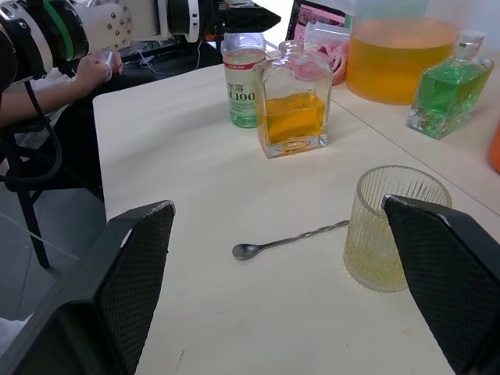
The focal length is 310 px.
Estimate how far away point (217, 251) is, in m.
0.316
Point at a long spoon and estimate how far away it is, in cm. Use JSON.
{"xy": [289, 239], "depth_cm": 32.3}
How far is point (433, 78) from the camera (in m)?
0.407
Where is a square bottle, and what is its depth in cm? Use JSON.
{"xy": [294, 109], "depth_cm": 39.0}
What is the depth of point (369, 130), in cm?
46.3
